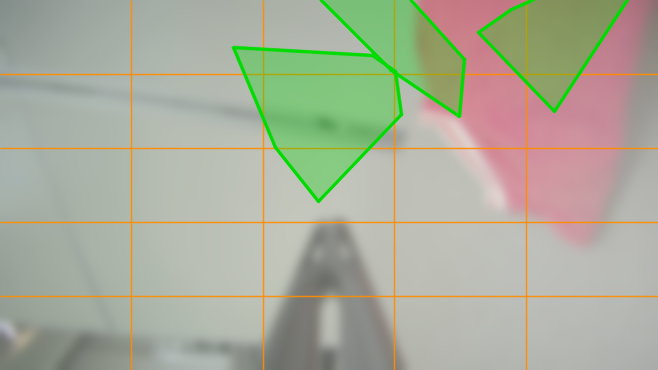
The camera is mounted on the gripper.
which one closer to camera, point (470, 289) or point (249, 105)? Point (470, 289) is closer.
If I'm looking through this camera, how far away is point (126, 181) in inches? Roughly 28.3 in.
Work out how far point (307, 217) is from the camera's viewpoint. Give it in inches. Point (307, 217) sits about 30.8 in away.
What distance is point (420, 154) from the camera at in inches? The camera is 12.5 in from point (420, 154).
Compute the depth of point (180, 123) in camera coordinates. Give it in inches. The camera is 25.7 in from point (180, 123).
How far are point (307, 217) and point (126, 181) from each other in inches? Close to 20.9 in.
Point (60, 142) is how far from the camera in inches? Close to 26.1 in.
